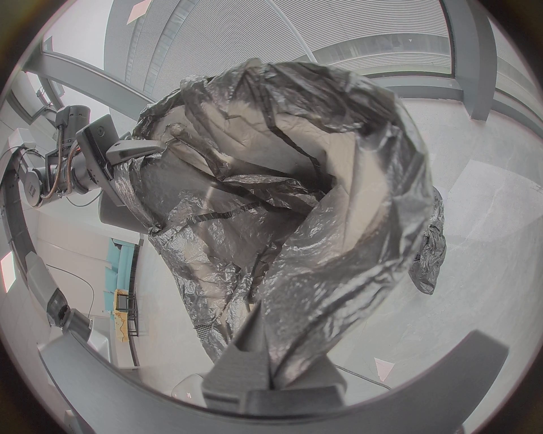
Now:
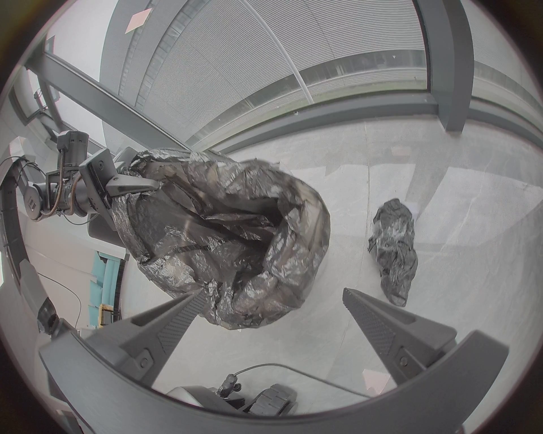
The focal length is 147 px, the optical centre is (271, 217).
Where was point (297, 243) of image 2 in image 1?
moved
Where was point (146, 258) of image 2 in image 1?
moved
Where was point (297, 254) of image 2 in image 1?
moved
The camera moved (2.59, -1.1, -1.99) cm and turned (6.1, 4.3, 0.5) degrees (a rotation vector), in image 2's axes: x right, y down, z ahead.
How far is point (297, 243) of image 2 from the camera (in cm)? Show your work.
Same point in image 1: it moved, so can't triangulate
Depth ≈ 12.1 cm
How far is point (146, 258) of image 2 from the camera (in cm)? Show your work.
Same point in image 1: it moved, so can't triangulate
Depth ≈ 15.7 cm
